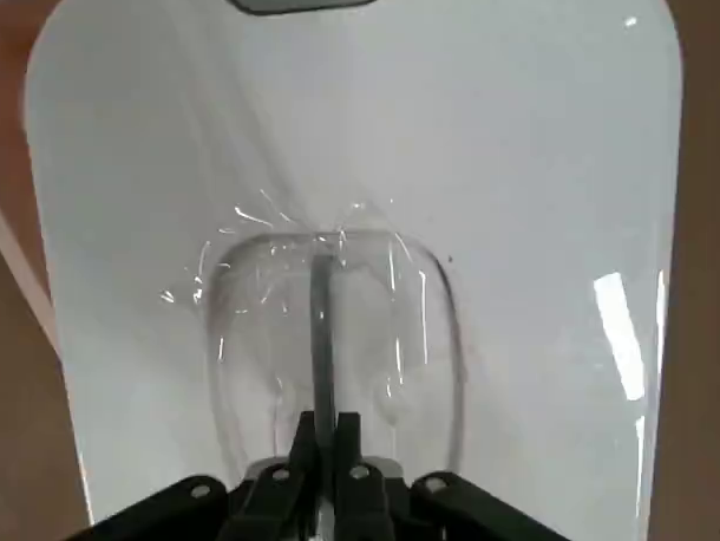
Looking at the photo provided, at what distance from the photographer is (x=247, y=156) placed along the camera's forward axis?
172 millimetres

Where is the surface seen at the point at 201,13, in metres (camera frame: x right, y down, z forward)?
(-0.056, -0.090, 0.159)

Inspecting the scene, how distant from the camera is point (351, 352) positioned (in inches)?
7.16

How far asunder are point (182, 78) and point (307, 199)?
0.062 metres

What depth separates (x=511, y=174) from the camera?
0.556 ft

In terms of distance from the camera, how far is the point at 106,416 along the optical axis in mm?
188

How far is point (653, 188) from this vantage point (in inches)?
6.73

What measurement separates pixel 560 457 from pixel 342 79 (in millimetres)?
176

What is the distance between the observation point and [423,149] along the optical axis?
168 mm

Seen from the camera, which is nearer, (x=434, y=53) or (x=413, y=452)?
(x=434, y=53)

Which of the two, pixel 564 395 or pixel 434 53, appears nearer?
pixel 434 53

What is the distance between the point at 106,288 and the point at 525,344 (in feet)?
0.551

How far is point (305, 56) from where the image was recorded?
16.2cm

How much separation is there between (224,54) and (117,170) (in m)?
0.059

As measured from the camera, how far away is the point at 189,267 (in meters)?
0.180

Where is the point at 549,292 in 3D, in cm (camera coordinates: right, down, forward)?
(7.4, 0.9, 17.9)

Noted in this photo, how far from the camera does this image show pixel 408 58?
6.36 inches

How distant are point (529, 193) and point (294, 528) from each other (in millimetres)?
136

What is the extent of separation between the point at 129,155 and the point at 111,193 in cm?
1.6

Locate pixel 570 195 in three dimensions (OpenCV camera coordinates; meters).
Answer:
(0.079, -0.028, 0.171)
